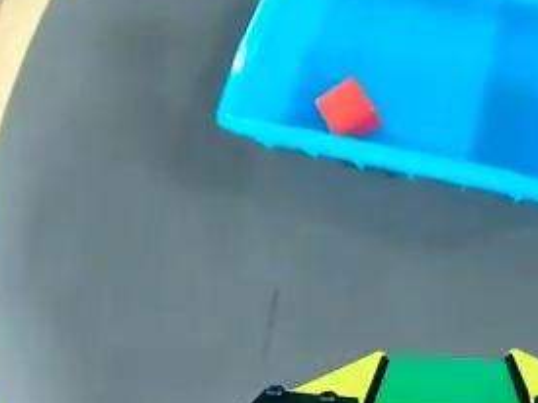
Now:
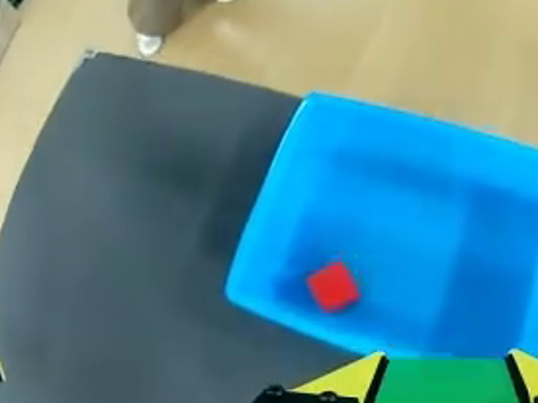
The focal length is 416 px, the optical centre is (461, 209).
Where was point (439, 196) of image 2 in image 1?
[462, 12]
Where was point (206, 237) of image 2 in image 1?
[197, 94]
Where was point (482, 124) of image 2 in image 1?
hidden
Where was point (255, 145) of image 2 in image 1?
out of view
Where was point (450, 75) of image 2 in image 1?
out of view
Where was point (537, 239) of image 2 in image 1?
out of view
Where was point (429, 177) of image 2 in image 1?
out of view
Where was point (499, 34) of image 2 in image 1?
out of view
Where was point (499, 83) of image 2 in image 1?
out of view
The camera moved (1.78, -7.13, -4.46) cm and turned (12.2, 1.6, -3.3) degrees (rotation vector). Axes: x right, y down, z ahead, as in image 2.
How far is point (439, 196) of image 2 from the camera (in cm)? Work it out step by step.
Match in image 1: (462, 12)
Lens distortion: too large to triangulate
Depth by eye ≈ 34.9 cm
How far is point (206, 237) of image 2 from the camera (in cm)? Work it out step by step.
Match in image 1: (197, 94)
Lens distortion: too large to triangulate
Depth by eye ≈ 33.0 cm
